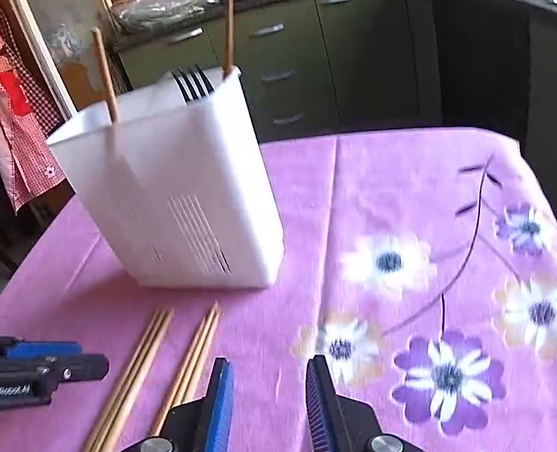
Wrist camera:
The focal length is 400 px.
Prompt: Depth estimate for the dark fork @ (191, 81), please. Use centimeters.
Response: 26.4cm.

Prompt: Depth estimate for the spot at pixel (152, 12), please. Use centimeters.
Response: 153.7cm.

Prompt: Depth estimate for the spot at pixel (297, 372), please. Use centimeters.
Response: 24.6cm.

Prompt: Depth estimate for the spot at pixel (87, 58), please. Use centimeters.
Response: 134.7cm.

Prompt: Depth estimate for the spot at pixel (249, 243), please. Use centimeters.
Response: 28.0cm.

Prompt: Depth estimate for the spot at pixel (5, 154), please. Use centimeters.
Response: 106.9cm.

